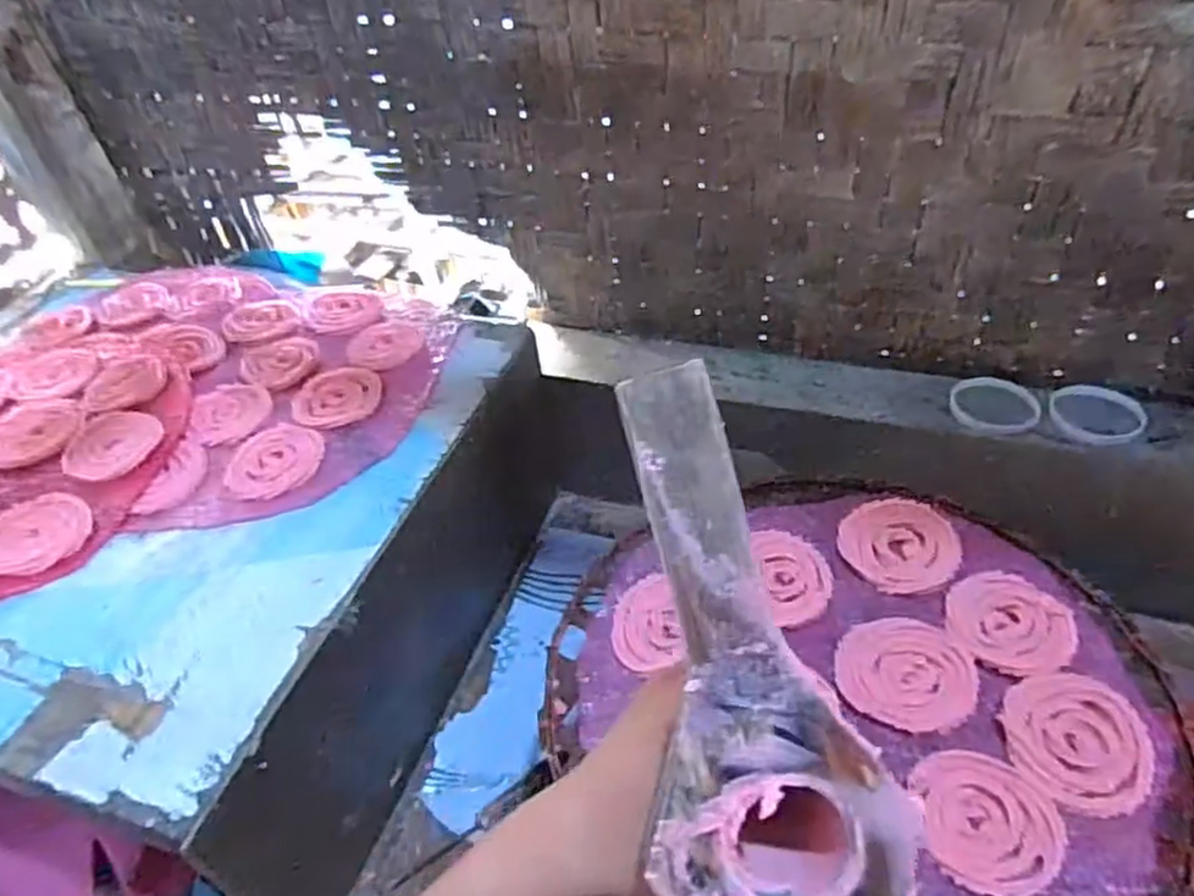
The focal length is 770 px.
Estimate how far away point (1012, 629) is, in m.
0.52
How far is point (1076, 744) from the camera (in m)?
0.46
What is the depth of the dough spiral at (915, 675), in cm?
50.5
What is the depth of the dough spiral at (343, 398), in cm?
72.5
